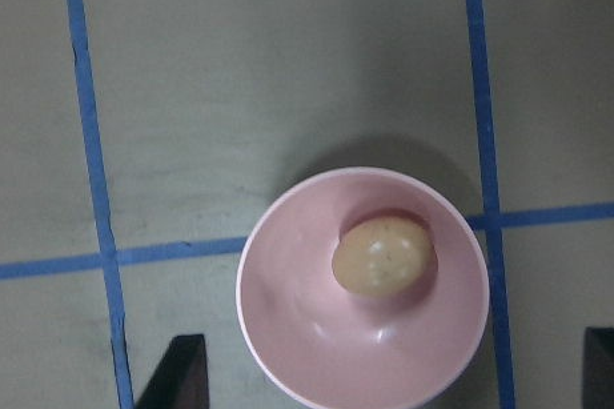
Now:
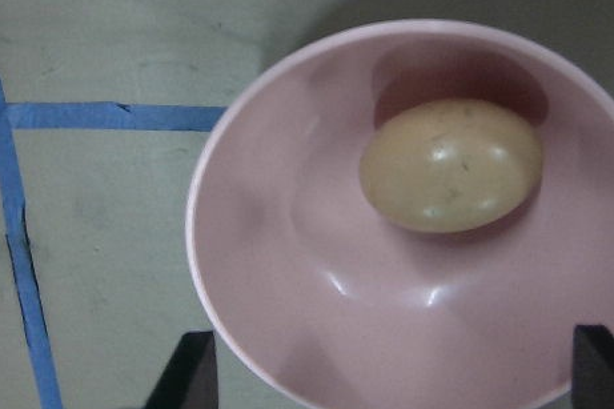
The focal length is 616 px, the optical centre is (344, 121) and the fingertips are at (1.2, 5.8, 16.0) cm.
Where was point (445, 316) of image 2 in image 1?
[387, 346]
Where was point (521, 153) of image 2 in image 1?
[417, 244]
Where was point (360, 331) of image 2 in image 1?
[339, 361]
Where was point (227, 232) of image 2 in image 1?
[257, 304]
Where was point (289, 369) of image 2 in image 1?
[301, 388]
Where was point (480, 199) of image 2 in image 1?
[399, 273]
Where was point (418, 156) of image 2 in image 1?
[363, 253]
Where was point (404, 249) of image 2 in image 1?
[361, 311]
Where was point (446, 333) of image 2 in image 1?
[388, 355]
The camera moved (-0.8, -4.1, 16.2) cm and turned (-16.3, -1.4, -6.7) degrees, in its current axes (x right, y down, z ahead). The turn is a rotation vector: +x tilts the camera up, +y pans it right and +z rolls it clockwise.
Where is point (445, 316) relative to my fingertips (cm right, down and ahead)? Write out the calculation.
Same point in image 1: (387, 346)
Lens distortion: small
Without the rotation = (387, 346) rotated by (16.3, 1.4, 6.7) degrees = (384, 166)
Disparity in y = 166 - 316 = -150 px
Pixels from centre = 166 - 121 = 45 px
Depth = (focal length · move down - pixels from centre · move ahead) / disparity = (616 · (-4.1) - 45 · 16.2) / (-150) = (-2525.6 - 729) / (-150) = -3254.6 / (-150) = 21.7 cm
Right of the camera = (x - centre x) · depth / focal length = (445 - 344) · 21.7 / 616 = 3.6 cm
Down from the camera = (y - centre y) · depth / focal length = (316 - 121) · 21.7 / 616 = 6.9 cm
From the fingertips = (right, down, depth) - fingertips = (3.6, 6.9, 21.7) - (1.2, 5.8, 16.0) = (2.4, 1.1, 5.7) cm
Between the fingers? no
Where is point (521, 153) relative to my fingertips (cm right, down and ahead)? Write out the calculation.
Same point in image 1: (417, 244)
Lens distortion: small
Without the rotation = (417, 244) rotated by (16.3, 1.4, 6.7) degrees = (427, 76)
Disparity in x = 427 - 521 = -94 px
Pixels from centre = 427 - 344 = 83 px
Depth = (focal length · move right - pixels from centre · move ahead) / disparity = (616 · (-0.8) - 83 · 16.2) / (-94) = (-492.8 - 1344.6) / (-94) = -1837.4 / (-94) = 19.5 cm
Right of the camera = (x - centre x) · depth / focal length = (521 - 344) · 19.5 / 616 = 5.6 cm
Down from the camera = (y - centre y) · depth / focal length = (153 - 121) · 19.5 / 616 = 1.0 cm
From the fingertips = (right, down, depth) - fingertips = (5.6, 1.0, 19.5) - (1.2, 5.8, 16.0) = (4.4, -4.8, 3.5) cm
Between the fingers? no
